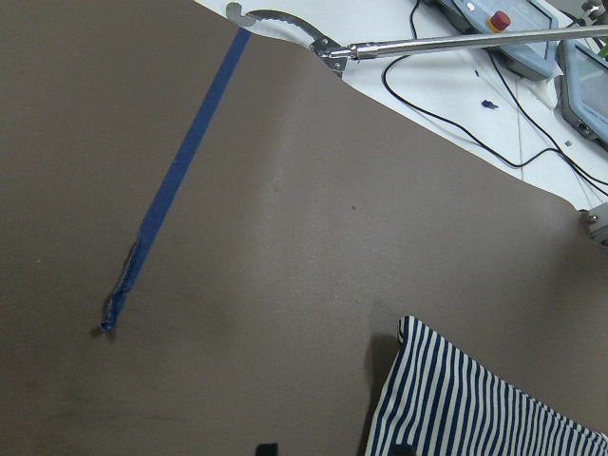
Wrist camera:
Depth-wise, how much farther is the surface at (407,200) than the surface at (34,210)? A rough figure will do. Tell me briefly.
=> By about 5 inches.
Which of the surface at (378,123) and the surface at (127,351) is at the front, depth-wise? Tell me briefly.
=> The surface at (127,351), by the look of it.
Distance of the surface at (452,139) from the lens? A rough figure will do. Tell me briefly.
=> I'd estimate 23 inches.
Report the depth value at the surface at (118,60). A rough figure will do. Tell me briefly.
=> The depth is 11 inches.
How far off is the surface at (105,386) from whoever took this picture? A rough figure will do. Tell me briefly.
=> 8 inches or so.
